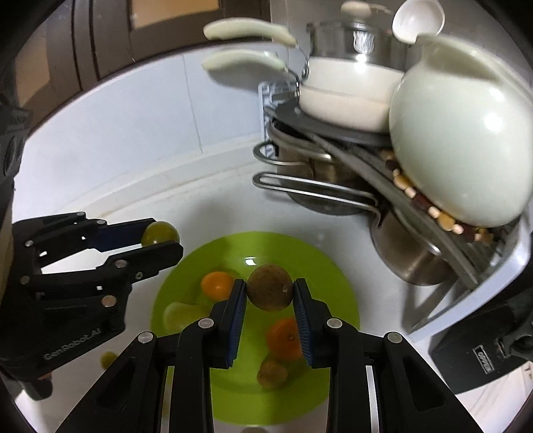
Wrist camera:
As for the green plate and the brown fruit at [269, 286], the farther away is the green plate.
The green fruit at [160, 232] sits 13 centimetres from the camera.
